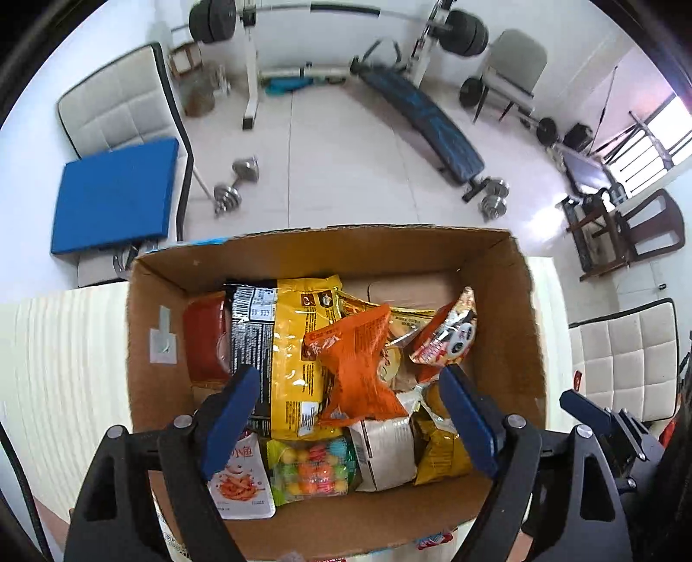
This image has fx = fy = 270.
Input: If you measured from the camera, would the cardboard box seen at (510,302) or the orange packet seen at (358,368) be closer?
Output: the orange packet
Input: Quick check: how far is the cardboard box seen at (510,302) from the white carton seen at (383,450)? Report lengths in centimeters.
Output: about 18.3 centimeters
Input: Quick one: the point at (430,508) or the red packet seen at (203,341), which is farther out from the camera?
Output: the red packet seen at (203,341)
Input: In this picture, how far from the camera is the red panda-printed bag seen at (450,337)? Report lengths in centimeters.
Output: about 21.9 centimeters
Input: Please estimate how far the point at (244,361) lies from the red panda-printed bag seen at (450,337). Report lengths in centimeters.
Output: about 18.3 centimeters
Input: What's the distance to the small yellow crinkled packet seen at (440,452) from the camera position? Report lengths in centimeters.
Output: about 22.1 centimeters
